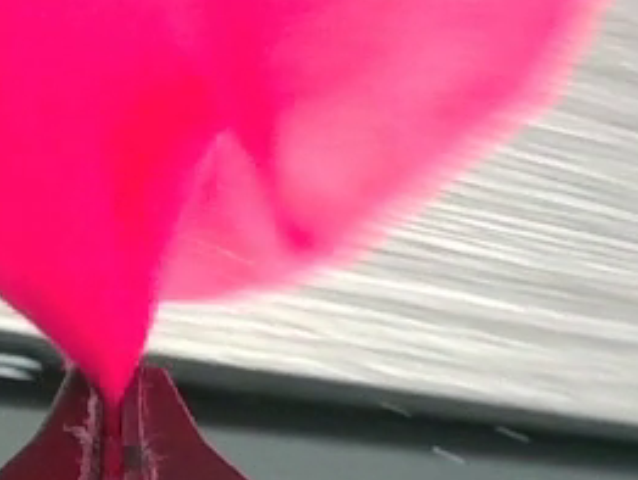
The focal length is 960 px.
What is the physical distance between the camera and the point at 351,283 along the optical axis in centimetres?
23.7

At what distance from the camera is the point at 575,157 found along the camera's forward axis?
245mm

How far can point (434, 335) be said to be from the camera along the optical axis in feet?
0.839

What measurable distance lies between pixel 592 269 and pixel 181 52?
0.136 m

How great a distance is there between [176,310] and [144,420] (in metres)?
0.104

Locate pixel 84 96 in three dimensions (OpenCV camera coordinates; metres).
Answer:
(-0.042, -0.026, 0.168)

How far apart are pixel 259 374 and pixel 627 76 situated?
0.364 ft

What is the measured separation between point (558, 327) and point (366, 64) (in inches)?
4.25

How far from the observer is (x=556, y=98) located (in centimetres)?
23.4

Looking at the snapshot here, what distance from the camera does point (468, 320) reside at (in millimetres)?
258

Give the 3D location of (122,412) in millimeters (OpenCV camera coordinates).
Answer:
(-27, 24, 127)

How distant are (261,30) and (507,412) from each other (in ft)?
0.472

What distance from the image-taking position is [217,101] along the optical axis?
18.8 centimetres

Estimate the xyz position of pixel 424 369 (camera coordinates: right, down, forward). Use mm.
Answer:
(27, 34, 261)

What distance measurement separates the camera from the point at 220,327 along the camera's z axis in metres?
0.227

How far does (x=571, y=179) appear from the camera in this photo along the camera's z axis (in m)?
0.248

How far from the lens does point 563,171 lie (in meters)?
0.246

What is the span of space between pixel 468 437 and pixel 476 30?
123 millimetres
